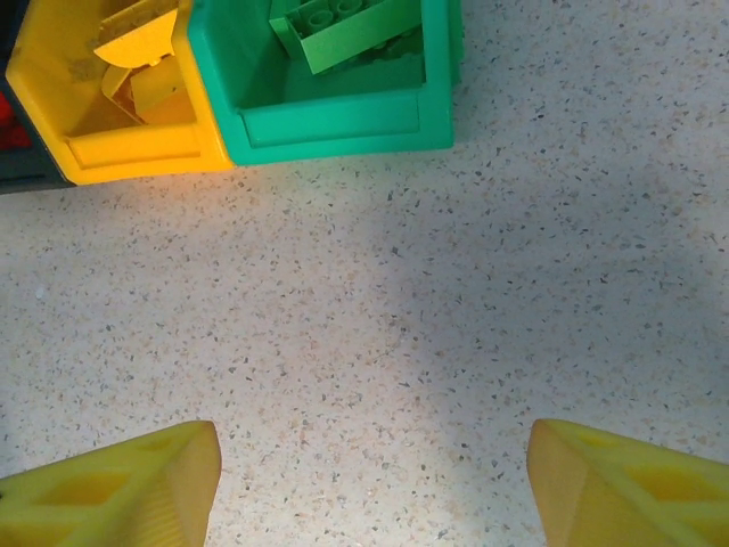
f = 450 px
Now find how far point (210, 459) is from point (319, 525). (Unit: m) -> I get 0.15 meters.
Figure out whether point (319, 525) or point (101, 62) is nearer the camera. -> Point (319, 525) is closest.
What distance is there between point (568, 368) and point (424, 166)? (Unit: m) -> ~0.13 meters
